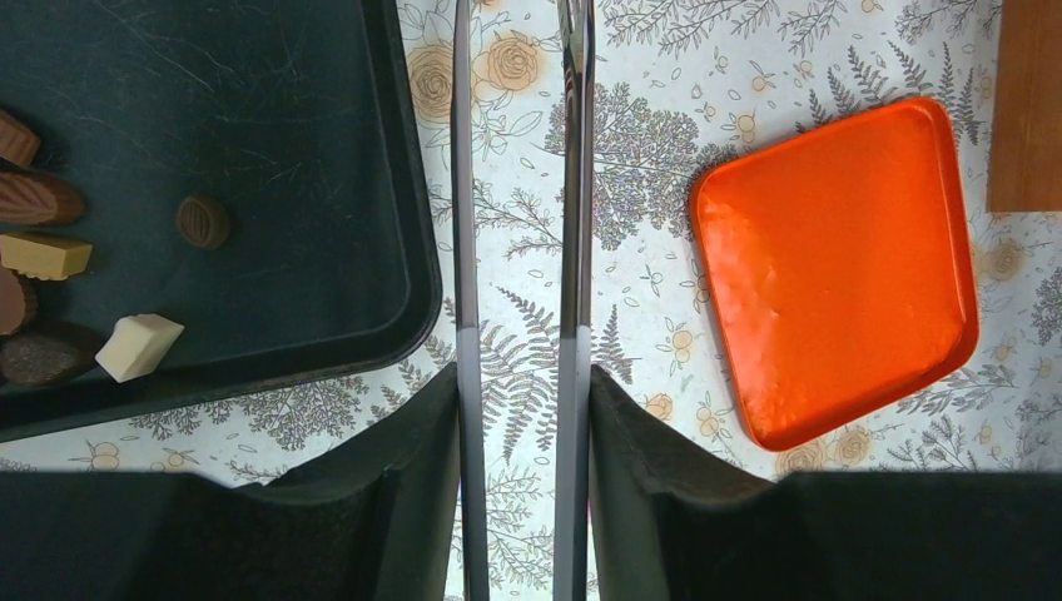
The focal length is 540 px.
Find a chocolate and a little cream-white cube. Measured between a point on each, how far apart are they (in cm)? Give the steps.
Chocolate: at (204, 228), depth ≈ 24.2 cm
Little cream-white cube: at (145, 334), depth ≈ 23.3 cm
Offset in the image plane ≈ 5.2 cm
Depth offset = 24.2 − 23.3 = 0.9 cm
Distance = √(offset in the image plane² + depth offset²) = √(5.2² + 0.9²) = 5.3 cm
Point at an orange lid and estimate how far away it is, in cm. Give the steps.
Pixel: (830, 218)
Edges: (810, 132), (880, 407)
Apparent span = √((880 − 810)² + (407 − 132)²) = 284 px
True span ≈ 19.0 cm
Depth = focal length × true span / apparent span = 540 × 19.0 / 284 = 36.1 cm
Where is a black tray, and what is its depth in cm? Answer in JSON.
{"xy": [233, 100], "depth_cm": 25.0}
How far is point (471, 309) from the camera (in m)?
0.129
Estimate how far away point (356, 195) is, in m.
0.269
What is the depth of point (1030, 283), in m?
0.387
